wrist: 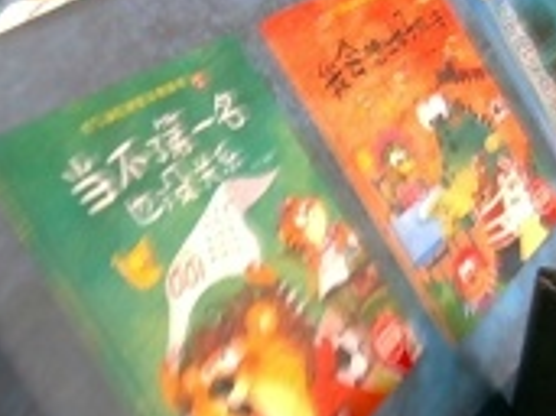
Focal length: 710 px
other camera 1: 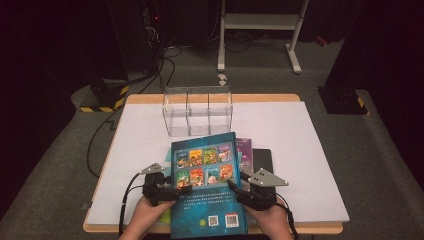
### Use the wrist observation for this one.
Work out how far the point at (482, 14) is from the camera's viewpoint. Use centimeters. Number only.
13.5

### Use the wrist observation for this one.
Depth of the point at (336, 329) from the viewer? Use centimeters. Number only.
9.3

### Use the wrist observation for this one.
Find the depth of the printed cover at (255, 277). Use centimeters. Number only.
8.7

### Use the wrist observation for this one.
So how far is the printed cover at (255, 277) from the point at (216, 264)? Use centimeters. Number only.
0.5

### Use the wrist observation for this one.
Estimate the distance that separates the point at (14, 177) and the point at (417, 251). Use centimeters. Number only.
5.8

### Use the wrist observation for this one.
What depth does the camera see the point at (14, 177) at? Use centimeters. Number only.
7.4

